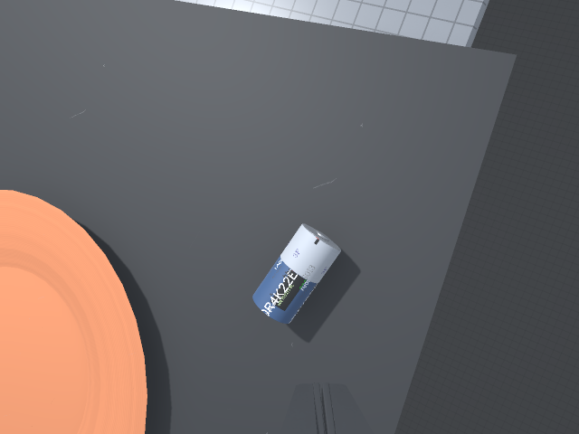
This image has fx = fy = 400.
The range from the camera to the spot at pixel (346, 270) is 0.229 meters.
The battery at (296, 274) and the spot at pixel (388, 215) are 0.061 meters apart.
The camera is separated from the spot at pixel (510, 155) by 0.768 meters.
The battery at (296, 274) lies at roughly 0.211 meters from the camera.
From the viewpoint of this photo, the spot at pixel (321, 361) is 0.231 meters away.
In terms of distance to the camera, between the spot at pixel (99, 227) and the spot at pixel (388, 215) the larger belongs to the spot at pixel (99, 227).
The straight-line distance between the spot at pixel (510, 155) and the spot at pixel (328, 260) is 0.699 meters.
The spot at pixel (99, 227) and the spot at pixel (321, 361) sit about 0.175 meters from each other.
